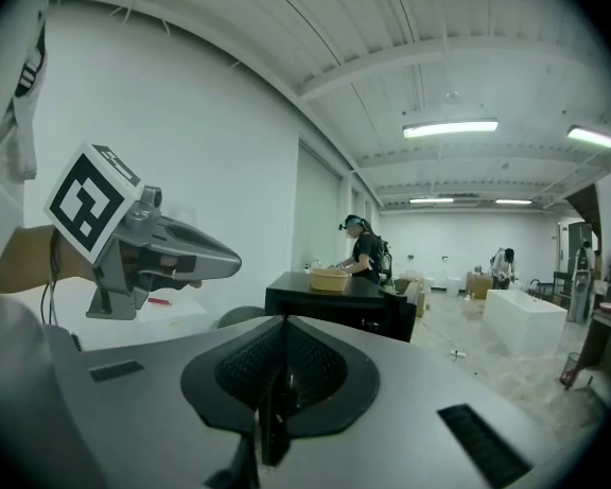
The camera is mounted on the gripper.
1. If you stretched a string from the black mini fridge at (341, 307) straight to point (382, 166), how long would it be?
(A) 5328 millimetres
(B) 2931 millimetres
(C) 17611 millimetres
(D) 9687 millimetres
B
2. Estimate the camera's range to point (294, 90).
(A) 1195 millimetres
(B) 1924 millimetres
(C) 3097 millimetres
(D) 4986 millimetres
A
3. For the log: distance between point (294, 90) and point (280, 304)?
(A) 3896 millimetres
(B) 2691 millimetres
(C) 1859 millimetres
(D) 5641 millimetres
C
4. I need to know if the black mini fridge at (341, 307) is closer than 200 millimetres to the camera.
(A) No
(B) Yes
A
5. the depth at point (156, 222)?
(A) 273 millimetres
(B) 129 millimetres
B
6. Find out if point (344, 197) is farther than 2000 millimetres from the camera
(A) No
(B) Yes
B
